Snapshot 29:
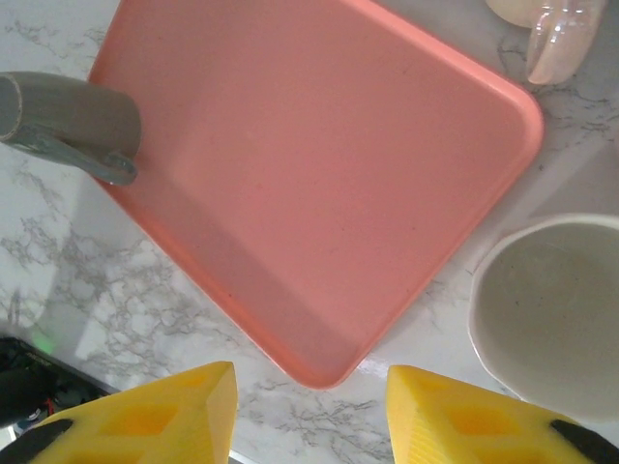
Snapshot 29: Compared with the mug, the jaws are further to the right in the image.
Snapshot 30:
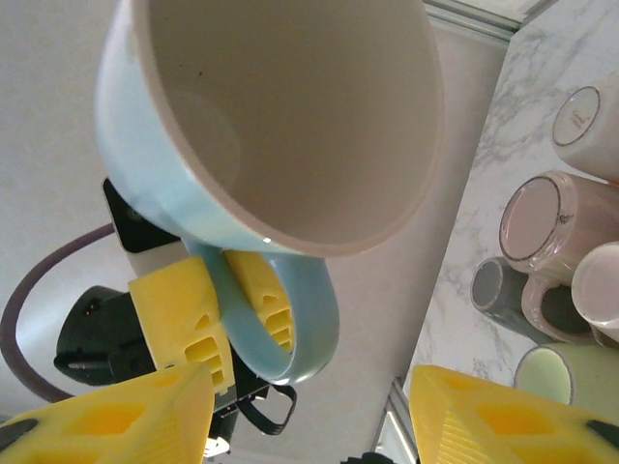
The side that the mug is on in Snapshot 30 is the right.
